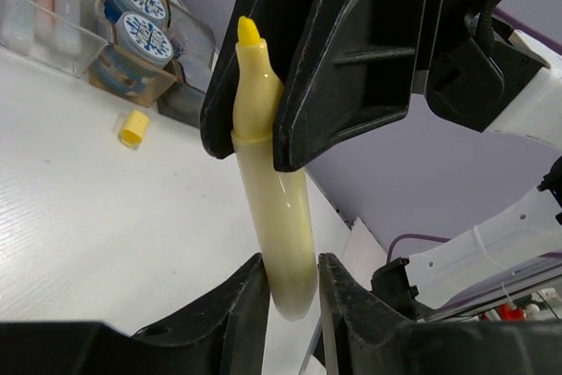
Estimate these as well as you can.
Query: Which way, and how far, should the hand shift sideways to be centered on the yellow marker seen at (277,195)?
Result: Roughly 0.1 inches to the left for the yellow marker seen at (277,195).
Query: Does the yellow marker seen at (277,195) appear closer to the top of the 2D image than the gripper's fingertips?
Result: Yes.
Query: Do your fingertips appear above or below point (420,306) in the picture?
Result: The fingertips appear above point (420,306) in the picture.
